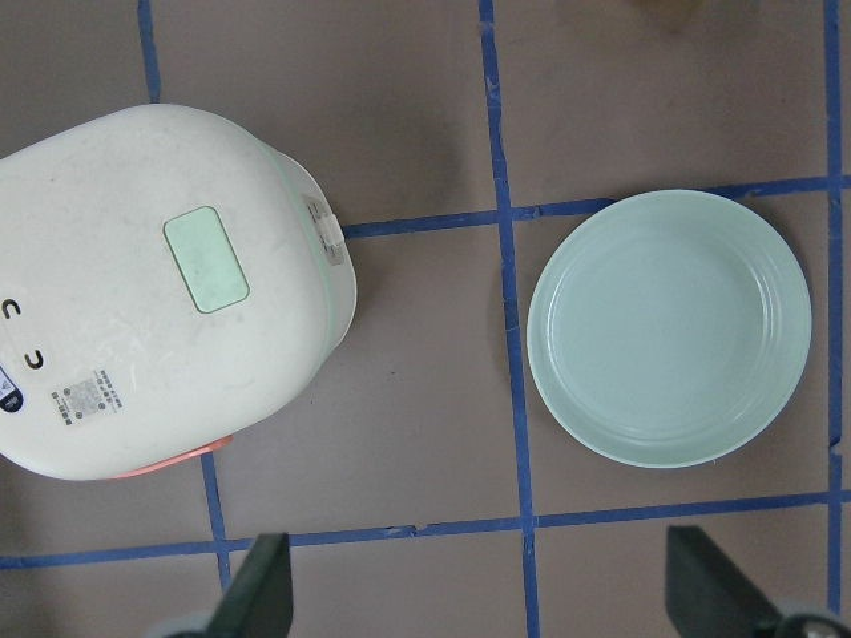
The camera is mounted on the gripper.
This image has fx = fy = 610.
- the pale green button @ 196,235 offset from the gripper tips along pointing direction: 12.5 cm
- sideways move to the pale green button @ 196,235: 11.7 cm left
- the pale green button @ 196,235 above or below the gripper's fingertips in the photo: above
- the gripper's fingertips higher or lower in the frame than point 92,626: higher
